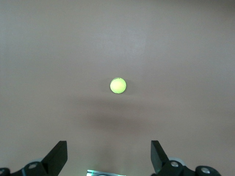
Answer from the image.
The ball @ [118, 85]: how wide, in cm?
6.8 centimetres
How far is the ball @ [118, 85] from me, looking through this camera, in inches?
23.2 inches
